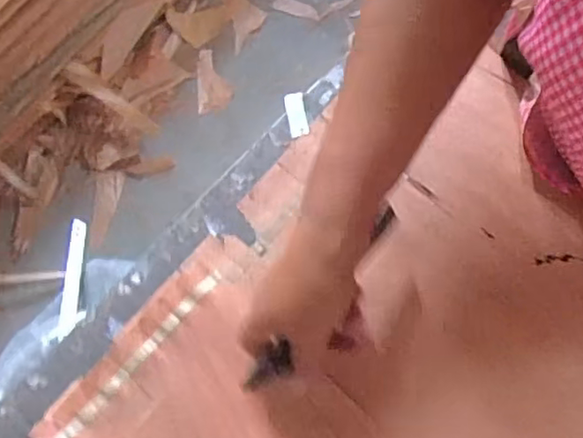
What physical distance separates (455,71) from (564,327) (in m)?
0.216

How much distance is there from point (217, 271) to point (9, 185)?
1.047 metres

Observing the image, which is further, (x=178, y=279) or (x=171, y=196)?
(x=171, y=196)

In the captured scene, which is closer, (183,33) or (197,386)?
(197,386)

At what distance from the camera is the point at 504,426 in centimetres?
41.7

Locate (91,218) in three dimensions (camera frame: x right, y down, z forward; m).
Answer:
(-0.435, -0.004, 1.363)

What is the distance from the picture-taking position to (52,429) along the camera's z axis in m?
0.449

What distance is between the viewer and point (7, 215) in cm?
135.5

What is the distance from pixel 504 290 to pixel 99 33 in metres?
1.048

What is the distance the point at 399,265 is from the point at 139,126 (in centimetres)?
100.7

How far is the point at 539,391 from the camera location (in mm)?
419

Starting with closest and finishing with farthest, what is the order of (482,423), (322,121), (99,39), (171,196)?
(482,423) → (322,121) → (99,39) → (171,196)

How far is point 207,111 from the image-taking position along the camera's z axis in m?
1.342

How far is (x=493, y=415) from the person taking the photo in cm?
41.9

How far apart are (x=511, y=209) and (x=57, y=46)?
101.0 centimetres

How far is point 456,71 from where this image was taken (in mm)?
329

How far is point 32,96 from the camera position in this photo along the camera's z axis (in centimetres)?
120.3

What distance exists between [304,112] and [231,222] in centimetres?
10.2

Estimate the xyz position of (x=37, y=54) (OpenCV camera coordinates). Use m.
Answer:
(-0.472, -0.310, 1.151)

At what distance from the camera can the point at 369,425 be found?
16.47 inches

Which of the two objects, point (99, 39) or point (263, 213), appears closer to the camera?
point (263, 213)

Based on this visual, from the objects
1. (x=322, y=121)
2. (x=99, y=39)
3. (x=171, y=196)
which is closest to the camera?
(x=322, y=121)

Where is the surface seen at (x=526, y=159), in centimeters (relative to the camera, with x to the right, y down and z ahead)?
(18.0, -4.5, 43.5)
